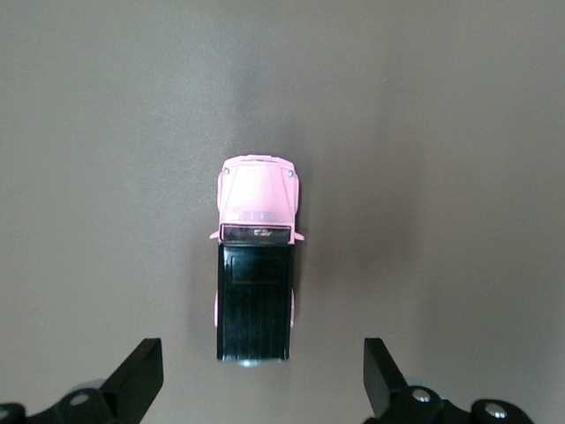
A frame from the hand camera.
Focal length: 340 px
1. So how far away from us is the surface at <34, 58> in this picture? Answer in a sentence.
From the viewpoint of this photo, the surface at <34, 58> is 8.5 inches away.
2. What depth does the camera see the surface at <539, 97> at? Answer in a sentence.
The distance from the camera to the surface at <539, 97> is 9.6 inches.
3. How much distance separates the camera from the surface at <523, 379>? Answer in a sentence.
From the viewpoint of this photo, the surface at <523, 379> is 10.5 inches away.
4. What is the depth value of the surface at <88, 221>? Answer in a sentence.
The surface at <88, 221> has a depth from the camera of 9.0 inches.
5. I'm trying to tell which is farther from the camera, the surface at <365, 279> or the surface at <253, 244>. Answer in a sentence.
Of the surface at <365, 279> and the surface at <253, 244>, the one farther from the camera is the surface at <365, 279>.
